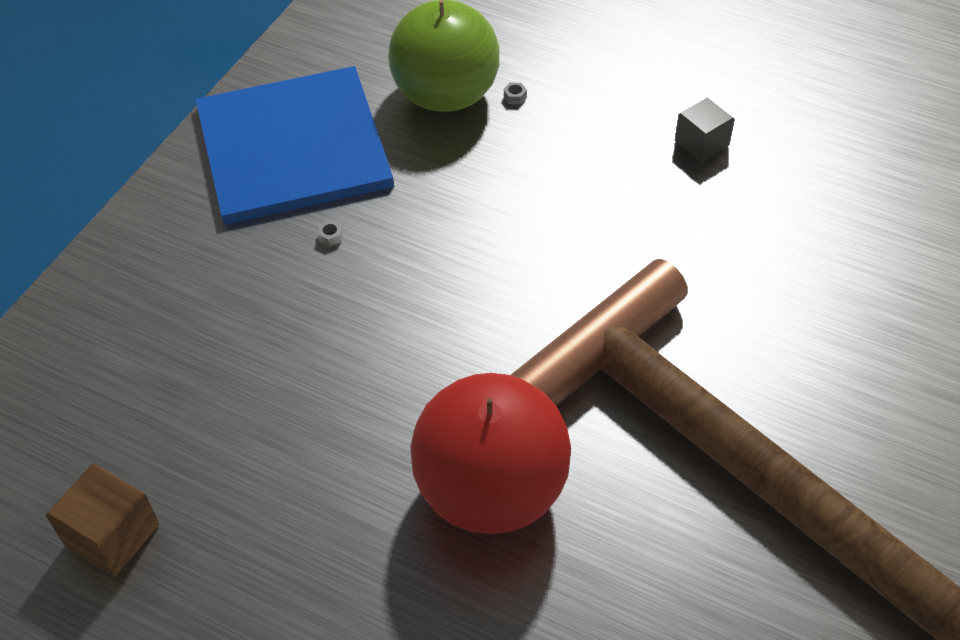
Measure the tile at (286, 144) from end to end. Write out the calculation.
True span ≈ 10.1 cm
Edges: (210, 161), (375, 125)
Span in pixels = √((375 - 210)² + (161 - 125)²) = 169 px
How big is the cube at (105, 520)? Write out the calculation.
True span ≈ 4.2 cm
Edges: (69, 489), (138, 548)
Span in pixels = √((138 - 69)² + (548 - 489)²) = 91 px
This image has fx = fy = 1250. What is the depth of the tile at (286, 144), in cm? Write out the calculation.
Distance from the camera = focal length × true span / span in pixels = 1250 × 10.1 / 169 = 74.7 cm
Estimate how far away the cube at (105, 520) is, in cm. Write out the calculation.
Distance from the camera = focal length × true span / span in pixels = 1250 × 4.2 / 91 = 57.7 cm
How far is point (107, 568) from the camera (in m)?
0.582
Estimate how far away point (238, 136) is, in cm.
75.2
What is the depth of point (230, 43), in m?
1.931
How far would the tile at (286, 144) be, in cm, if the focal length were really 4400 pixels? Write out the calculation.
Distance from the camera = focal length × true span / span in pixels = 4400 × 10.1 / 169 = 263.0 cm
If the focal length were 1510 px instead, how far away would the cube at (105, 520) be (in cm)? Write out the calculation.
Distance from the camera = focal length × true span / span in pixels = 1510 × 4.2 / 91 = 69.7 cm
